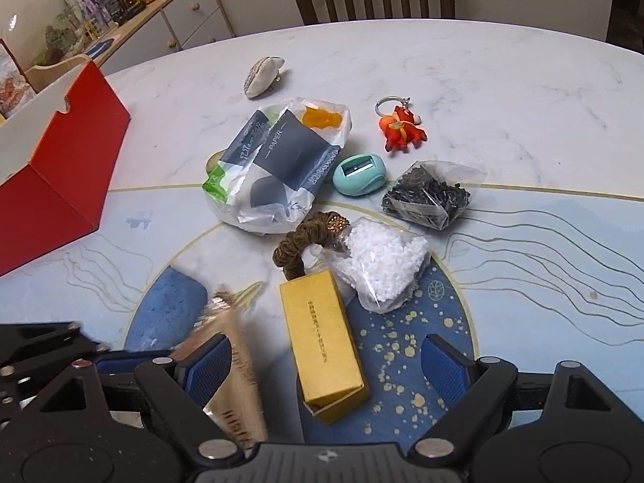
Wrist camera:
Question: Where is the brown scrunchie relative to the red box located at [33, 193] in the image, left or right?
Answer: Right.

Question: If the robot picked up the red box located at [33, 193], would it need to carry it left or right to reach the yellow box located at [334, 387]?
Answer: Right.

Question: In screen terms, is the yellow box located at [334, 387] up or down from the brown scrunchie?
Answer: Down.

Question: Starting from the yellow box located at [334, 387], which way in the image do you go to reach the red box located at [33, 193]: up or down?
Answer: Up.

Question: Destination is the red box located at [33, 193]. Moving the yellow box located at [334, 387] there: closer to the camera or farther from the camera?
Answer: Farther.

